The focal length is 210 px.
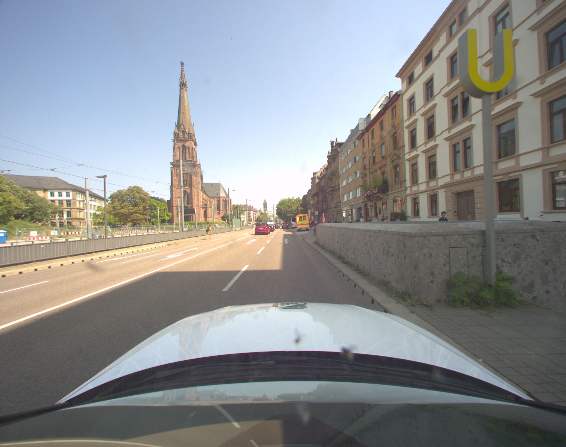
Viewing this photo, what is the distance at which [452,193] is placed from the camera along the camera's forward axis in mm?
16570

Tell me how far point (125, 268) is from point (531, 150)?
20.3 meters

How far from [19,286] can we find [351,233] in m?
9.98

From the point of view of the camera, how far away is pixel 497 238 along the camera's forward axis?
3659 mm

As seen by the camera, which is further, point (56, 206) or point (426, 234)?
point (56, 206)

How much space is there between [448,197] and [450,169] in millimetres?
2201

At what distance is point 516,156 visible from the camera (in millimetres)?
12102

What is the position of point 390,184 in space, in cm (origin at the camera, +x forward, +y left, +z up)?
(2608, -1277, 462)

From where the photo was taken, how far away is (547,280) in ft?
12.0

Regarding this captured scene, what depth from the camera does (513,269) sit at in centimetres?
368

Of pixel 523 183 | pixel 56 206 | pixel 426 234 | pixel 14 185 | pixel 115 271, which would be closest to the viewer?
pixel 426 234

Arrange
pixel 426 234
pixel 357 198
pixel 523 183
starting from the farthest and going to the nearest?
pixel 357 198 > pixel 523 183 > pixel 426 234

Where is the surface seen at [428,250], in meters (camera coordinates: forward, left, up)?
(3.66, -2.45, -0.48)

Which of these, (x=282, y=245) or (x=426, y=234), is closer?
(x=426, y=234)

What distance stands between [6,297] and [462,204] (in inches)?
909

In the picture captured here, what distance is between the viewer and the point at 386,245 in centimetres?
456

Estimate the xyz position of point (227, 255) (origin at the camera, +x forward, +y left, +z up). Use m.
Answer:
(10.34, 2.91, -1.62)

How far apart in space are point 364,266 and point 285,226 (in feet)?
165

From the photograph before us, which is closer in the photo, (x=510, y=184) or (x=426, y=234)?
(x=426, y=234)

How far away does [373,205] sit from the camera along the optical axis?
31403mm

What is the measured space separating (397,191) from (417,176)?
2.69 m

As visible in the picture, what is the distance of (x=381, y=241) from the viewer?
479cm

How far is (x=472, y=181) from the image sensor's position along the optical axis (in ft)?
48.5
